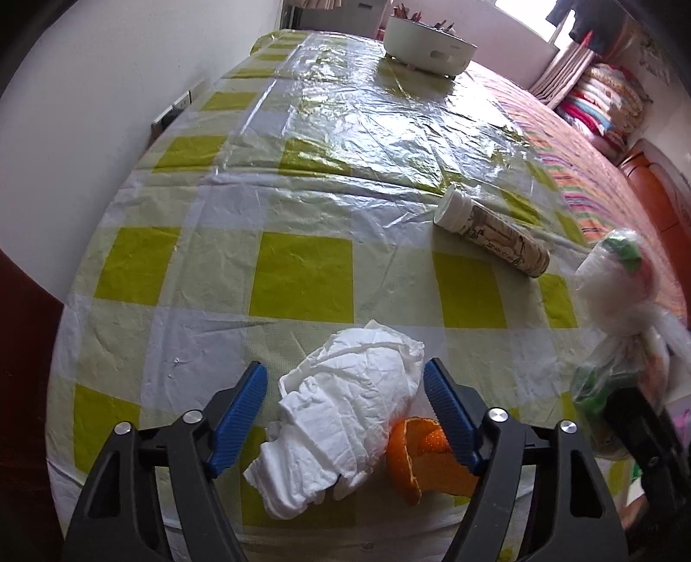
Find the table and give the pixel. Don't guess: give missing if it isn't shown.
(302,276)
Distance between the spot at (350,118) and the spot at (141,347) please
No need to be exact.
280 millimetres
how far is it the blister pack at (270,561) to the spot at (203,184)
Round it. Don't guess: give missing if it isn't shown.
missing
